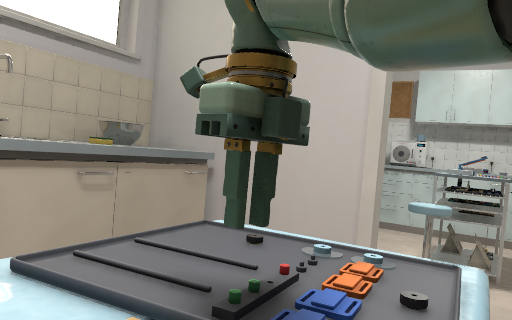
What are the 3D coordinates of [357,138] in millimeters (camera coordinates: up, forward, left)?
(111, 2149, -525)

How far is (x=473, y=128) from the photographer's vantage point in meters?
5.813

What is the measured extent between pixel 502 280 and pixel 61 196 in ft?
11.901

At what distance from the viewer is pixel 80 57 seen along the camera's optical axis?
2.331 metres

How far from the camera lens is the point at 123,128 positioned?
7.435ft

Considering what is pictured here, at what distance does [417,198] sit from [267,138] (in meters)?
5.676

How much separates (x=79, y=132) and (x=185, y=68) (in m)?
0.780

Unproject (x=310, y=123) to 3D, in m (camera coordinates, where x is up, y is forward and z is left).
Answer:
(0.200, 2.277, -0.298)

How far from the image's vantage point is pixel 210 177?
8.498 ft

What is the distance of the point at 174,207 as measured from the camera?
2.255 metres

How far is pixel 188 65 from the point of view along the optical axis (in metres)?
2.696

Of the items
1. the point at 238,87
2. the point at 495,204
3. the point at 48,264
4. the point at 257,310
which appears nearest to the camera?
the point at 238,87

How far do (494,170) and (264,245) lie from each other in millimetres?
5950

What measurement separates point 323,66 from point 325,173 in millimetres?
578

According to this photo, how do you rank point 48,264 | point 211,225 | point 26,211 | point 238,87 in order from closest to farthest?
point 238,87, point 48,264, point 211,225, point 26,211

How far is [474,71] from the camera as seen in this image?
5.517 meters

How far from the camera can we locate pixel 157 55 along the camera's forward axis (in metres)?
2.827

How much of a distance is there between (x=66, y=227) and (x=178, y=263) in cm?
132.5

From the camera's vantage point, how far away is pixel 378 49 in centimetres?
21.8

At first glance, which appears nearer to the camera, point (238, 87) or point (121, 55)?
point (238, 87)

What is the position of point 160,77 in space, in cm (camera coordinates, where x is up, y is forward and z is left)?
(55.7, 280.9, 64.5)

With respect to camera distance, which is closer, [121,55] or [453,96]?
[121,55]

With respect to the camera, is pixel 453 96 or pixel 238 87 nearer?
pixel 238 87
